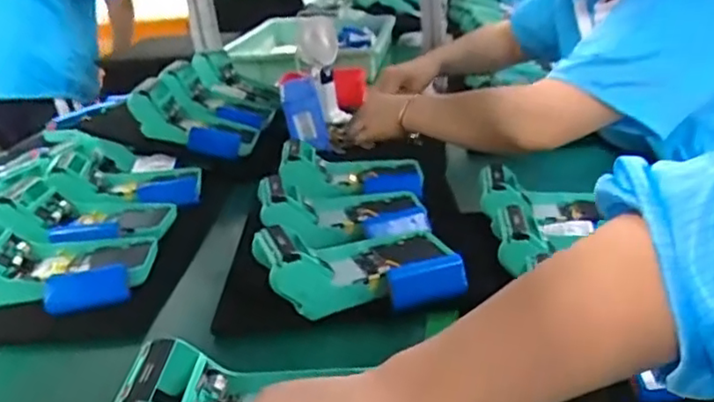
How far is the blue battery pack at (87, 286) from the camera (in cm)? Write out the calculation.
Edge pixels: (42, 298), (129, 281)
Physical size ≈ 7.9 cm
Apparent size = √((129 − 42)² + (298 − 281)²) = 89 px
Focal length ≈ 630 px
Depth = focal length × physical size / apparent size = 630 × 7.9 / 89 = 55.9 cm
